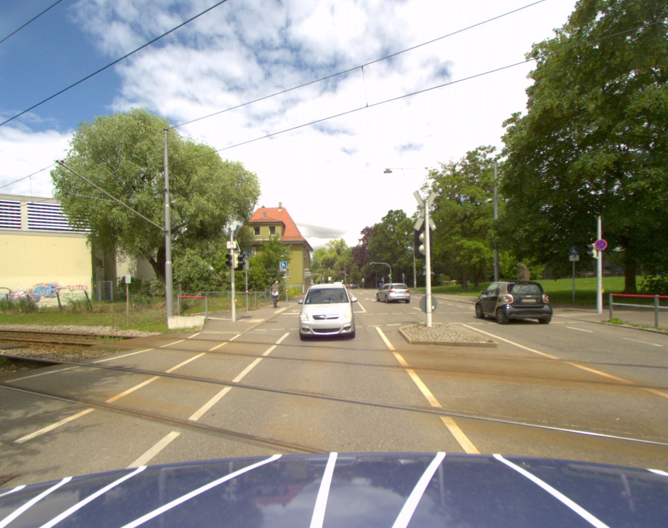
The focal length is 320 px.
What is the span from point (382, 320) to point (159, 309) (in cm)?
1423

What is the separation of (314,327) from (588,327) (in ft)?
25.9

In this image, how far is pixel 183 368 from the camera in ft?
22.1

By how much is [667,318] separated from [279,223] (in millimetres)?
36863

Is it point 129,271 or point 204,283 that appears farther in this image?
point 129,271

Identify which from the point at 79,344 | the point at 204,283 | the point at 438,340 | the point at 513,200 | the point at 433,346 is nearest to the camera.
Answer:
the point at 433,346

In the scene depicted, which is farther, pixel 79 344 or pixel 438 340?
pixel 79 344

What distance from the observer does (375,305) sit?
1779 centimetres

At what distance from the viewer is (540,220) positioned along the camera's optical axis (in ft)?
54.6

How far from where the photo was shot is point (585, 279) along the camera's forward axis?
3312 cm

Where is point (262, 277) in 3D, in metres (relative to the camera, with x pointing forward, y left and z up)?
(26.89, 6.03, -1.22)

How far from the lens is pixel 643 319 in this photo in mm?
9903

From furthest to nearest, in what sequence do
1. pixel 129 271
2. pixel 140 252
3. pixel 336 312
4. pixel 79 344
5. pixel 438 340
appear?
pixel 129 271 > pixel 140 252 > pixel 79 344 > pixel 336 312 > pixel 438 340

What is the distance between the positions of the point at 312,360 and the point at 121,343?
325 inches

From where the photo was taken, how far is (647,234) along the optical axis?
15140 mm

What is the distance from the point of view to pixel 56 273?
29.4 metres

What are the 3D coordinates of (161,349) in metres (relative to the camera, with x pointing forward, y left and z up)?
(9.07, 5.01, -2.51)

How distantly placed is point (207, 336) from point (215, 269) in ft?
59.8

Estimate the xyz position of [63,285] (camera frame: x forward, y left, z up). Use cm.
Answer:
(2950, 2501, -202)

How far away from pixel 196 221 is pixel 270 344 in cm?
2166

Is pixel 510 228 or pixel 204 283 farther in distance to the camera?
pixel 204 283

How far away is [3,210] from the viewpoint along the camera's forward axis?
31176 mm

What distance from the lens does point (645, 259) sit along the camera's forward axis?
18977 millimetres
